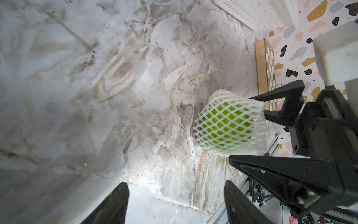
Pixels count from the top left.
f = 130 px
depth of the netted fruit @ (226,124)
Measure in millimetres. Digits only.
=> 164
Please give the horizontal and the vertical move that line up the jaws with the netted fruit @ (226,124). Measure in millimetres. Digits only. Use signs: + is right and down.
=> [65, -5]
